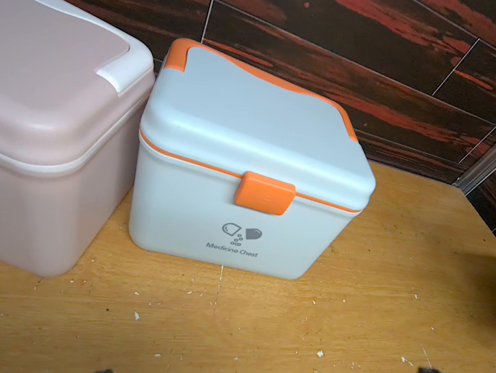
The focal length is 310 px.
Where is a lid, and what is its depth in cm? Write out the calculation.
Location: (227, 117)
Endpoints: (151, 94), (372, 190)
Size in the image = √((372 - 151)² + (190 - 94)²) = 241 px
Real size ≈ 20.2 cm
Depth = focal length × real size / size in the image = 310 × 20.2 / 241 = 26.0 cm
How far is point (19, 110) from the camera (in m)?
0.168
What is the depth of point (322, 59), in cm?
53.5
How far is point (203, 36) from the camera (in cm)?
47.8
